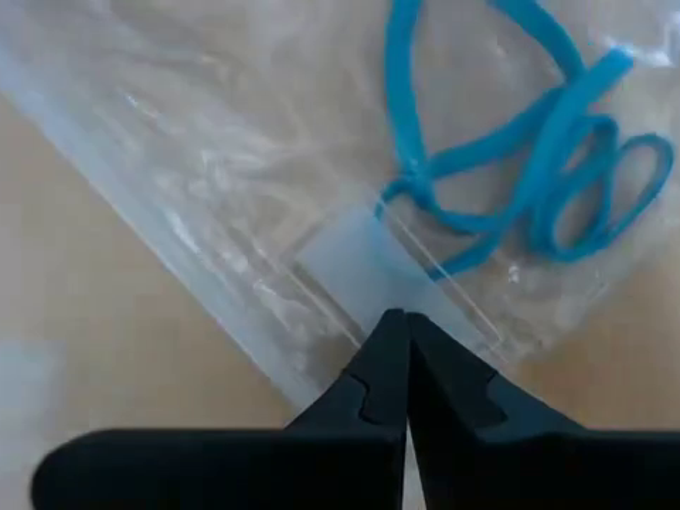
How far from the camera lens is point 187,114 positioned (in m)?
0.105

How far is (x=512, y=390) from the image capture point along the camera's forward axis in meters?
0.067

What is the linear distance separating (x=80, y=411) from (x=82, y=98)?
0.065m

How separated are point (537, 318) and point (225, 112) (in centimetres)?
8.7

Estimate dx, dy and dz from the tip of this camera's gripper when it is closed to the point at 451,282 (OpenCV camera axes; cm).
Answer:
(1.1, -1.3, 0.3)

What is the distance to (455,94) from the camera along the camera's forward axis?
11.0 centimetres

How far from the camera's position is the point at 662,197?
0.109m

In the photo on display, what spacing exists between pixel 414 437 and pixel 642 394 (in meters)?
0.059

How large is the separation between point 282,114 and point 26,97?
0.172ft

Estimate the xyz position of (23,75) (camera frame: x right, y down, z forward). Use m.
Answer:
(-0.065, -0.037, 0.098)

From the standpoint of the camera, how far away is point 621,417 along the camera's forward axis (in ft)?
0.337

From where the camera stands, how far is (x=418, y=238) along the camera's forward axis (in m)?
0.110

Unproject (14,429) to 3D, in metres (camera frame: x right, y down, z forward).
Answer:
(-0.065, 0.035, 0.094)

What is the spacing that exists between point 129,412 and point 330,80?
0.084 meters

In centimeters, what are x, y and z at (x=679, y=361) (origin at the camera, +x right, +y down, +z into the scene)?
(8.1, 2.6, 10.4)

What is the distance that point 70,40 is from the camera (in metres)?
0.099

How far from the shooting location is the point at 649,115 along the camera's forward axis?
11.2 cm

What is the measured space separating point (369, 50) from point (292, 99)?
21 millimetres

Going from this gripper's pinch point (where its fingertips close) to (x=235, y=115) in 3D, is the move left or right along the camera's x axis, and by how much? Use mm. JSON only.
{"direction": "left", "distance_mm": 40}

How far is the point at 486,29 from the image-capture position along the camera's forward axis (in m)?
0.108

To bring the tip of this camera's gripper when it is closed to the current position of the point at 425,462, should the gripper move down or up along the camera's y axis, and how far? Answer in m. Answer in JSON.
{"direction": "down", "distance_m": 0.017}

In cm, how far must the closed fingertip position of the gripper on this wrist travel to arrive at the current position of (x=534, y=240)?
3.9
